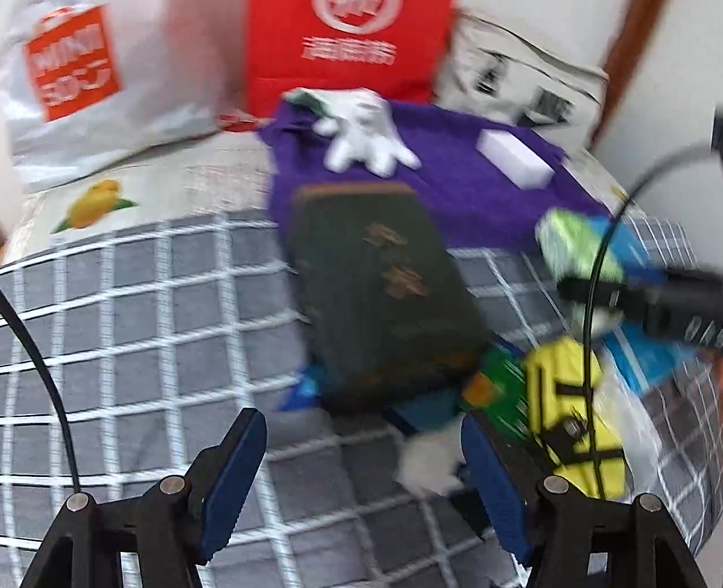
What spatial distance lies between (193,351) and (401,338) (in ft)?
0.399

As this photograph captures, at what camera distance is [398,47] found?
33.1 centimetres

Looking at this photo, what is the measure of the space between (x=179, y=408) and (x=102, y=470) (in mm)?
61

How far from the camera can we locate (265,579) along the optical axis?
0.120 metres

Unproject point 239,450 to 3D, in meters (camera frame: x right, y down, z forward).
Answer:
(-0.034, 0.043, 0.086)

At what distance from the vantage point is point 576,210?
345 mm

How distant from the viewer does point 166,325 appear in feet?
0.625

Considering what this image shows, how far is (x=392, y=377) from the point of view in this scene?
0.503ft

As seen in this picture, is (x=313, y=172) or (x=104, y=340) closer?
(x=104, y=340)

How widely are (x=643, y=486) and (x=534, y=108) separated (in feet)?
1.546

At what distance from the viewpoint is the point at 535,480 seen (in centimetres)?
7.0

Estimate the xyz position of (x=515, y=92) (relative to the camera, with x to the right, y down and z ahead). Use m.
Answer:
(0.206, -0.278, 0.388)

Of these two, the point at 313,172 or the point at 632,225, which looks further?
the point at 632,225

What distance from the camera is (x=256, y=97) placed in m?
0.354

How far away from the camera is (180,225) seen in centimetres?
22.4

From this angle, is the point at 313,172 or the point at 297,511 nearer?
the point at 297,511

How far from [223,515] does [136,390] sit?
13.7 centimetres

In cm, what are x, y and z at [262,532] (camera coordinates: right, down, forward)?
(-4.8, 11.2, 13.4)

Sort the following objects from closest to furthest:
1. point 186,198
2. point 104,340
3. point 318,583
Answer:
point 318,583 < point 104,340 < point 186,198

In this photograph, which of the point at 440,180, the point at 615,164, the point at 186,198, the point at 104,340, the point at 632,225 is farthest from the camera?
the point at 615,164

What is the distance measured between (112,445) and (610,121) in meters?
0.980

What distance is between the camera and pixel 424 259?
0.179 metres

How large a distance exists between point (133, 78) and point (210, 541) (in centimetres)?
32.6
